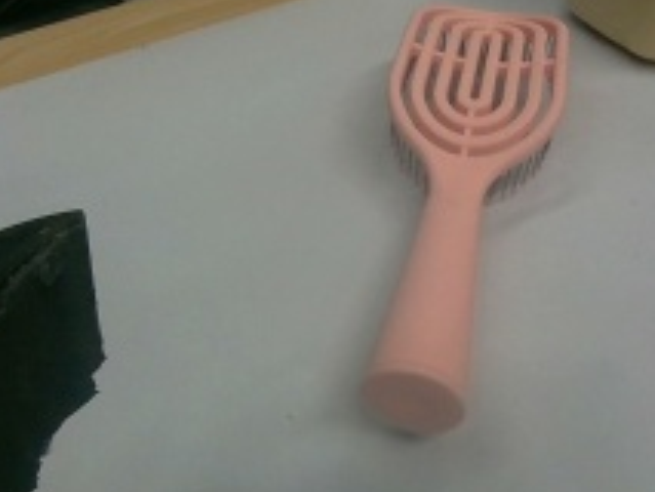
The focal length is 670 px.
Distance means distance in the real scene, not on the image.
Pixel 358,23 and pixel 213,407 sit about 9.6 inches from each other.
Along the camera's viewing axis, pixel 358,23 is 14.8 inches out.
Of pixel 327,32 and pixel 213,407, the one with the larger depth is pixel 327,32.
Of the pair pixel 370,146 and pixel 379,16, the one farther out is pixel 379,16.
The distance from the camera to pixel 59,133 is 13.0 inches.
